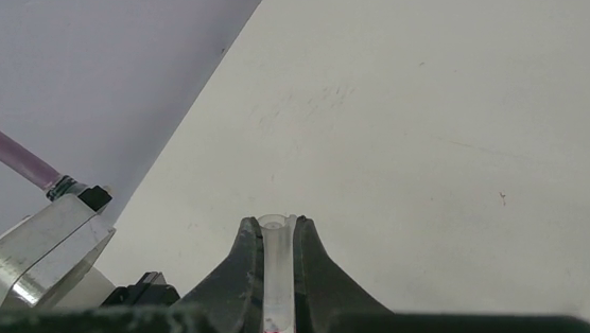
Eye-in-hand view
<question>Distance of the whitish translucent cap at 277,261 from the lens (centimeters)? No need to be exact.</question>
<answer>10 cm</answer>
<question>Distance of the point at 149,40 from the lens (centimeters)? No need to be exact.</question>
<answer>73 cm</answer>
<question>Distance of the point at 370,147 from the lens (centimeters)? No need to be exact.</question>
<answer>46 cm</answer>
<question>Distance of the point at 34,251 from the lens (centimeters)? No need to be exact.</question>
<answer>15 cm</answer>
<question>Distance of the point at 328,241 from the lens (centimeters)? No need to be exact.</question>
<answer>44 cm</answer>
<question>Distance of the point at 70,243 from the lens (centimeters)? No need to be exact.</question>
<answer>16 cm</answer>
